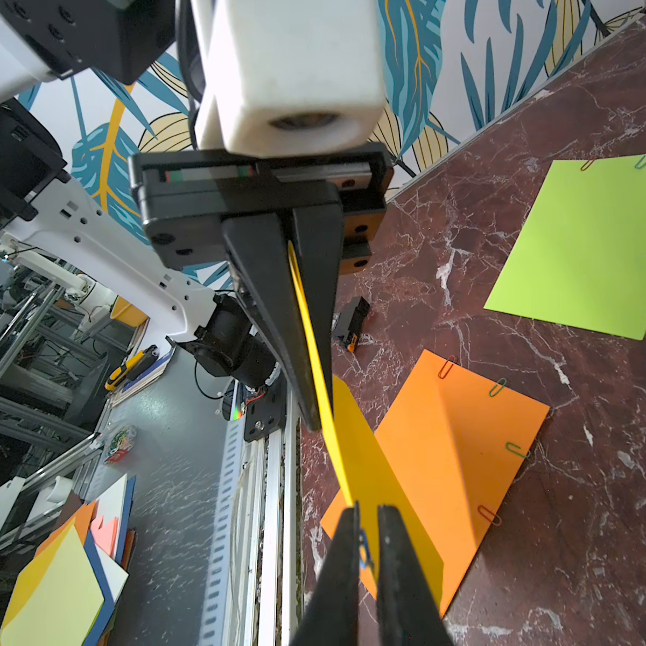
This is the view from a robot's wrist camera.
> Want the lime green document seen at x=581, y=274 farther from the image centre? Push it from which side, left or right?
left
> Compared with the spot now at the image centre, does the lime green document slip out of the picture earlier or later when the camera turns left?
earlier
